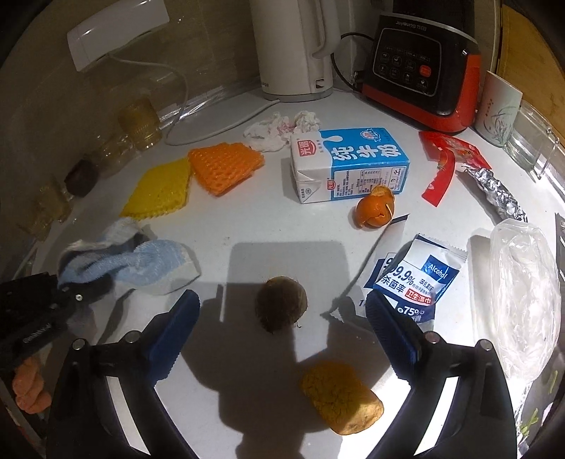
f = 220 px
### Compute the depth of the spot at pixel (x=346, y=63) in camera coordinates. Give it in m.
That's 0.326 m.

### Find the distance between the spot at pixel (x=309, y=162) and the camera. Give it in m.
About 0.175 m.

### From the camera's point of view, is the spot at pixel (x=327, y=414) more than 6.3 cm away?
Yes

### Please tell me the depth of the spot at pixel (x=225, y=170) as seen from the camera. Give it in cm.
I'd say 21.0 cm.

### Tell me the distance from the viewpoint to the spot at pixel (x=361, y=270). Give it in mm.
Estimated at 159 mm.

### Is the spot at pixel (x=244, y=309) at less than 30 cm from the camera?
Yes

